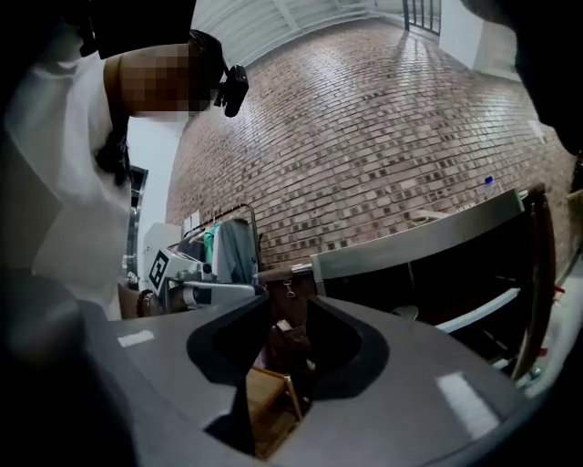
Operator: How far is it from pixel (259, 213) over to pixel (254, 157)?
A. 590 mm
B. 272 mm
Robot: A
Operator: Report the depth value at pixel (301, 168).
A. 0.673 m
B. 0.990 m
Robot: B
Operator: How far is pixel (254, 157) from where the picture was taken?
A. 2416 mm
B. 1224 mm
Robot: B
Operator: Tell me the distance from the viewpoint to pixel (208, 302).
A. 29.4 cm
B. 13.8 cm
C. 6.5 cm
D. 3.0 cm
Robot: B
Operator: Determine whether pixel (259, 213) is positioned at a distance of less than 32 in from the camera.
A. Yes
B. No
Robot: B
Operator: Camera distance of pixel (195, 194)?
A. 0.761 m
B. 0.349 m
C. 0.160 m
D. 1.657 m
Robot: D
